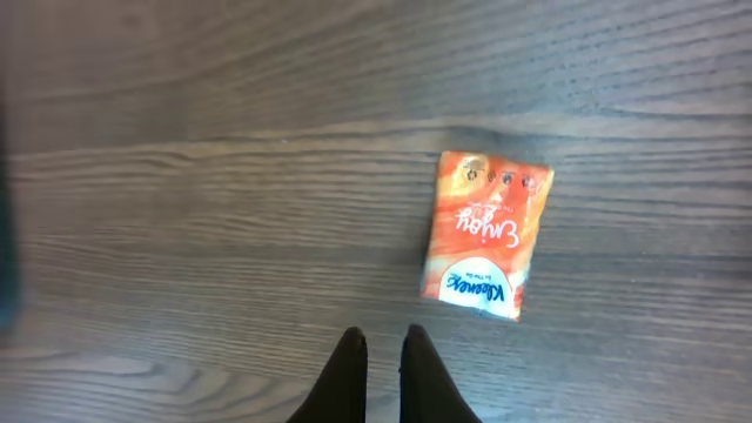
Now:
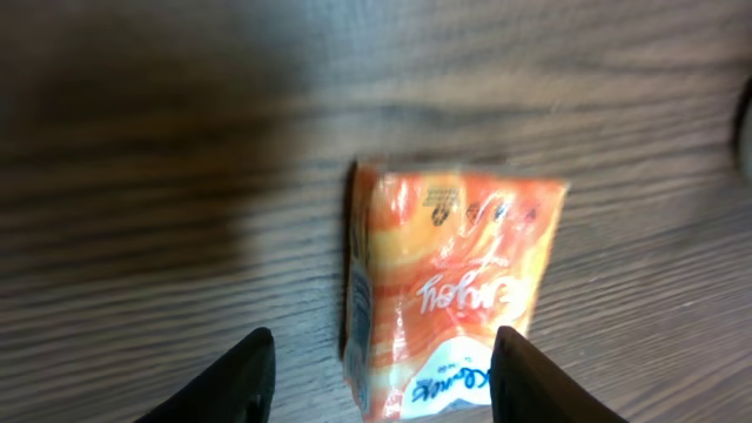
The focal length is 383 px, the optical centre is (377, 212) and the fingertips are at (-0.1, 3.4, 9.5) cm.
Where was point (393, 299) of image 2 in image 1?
[441, 214]
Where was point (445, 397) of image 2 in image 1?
[472, 298]
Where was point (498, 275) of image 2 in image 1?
[506, 218]
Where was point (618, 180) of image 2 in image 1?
[652, 198]
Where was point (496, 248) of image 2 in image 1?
[504, 200]
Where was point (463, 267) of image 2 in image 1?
[485, 207]
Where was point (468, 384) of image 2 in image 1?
[488, 297]
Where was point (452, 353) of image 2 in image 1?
[478, 267]
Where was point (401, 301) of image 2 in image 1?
[444, 216]
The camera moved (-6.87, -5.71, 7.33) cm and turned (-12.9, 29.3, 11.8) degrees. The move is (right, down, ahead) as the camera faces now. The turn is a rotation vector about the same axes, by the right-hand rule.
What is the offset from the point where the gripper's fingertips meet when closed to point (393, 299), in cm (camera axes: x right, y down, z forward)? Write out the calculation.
In image 1: (441, 214)
Lens distortion: small
With the camera's turn undone = (441, 214) rotated by (12.9, -29.3, -11.8) degrees = (228, 130)
Disparity in y = 130 − 299 = -169 px
Pixels from centre = 130 − 212 = -82 px
Depth = (focal length × move down − pixels from centre × move ahead) / disparity = (383 × (-5.71) − (-82) × 7.33) / (-169) = (-2186.93 − (-601.06)) / (-169) = -1585.87 / (-169) = 9.4 cm
Right of the camera = (x − centre x) × depth / focal length = (393 − 377) × 9.4 / 383 = 0.4 cm
Down from the camera = (y − centre y) × depth / focal length = (299 − 212) × 9.4 / 383 = 2.1 cm
From the fingertips = (right, down, depth) − fingertips = (0.4, 2.1, 9.4) − (-0.1, 3.4, 9.5) = (0.5, -1.3, -0.1) cm
Between the fingers? maybe
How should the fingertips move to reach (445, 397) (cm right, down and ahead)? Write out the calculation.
In image 1: (472, 298)
Lens distortion: small
With the camera's turn undone = (472, 298) rotated by (12.9, -29.3, -11.8) degrees = (279, 209)
Disparity in y = 209 − 397 = -188 px
Pixels from centre = 209 − 212 = -3 px
Depth = (focal length × move down − pixels from centre × move ahead) / disparity = (383 × (-5.71) − (-3) × 7.33) / (-188) = (-2186.93 − (-21.99)) / (-188) = -2164.94 / (-188) = 11.5 cm
Right of the camera = (x − centre x) × depth / focal length = (445 − 377) × 11.5 / 383 = 2.0 cm
Down from the camera = (y − centre y) × depth / focal length = (397 − 212) × 11.5 / 383 = 5.6 cm
From the fingertips = (right, down, depth) − fingertips = (2.0, 5.6, 11.5) − (-0.1, 3.4, 9.5) = (2.1, 2.2, 2.0) cm
Between the fingers? no
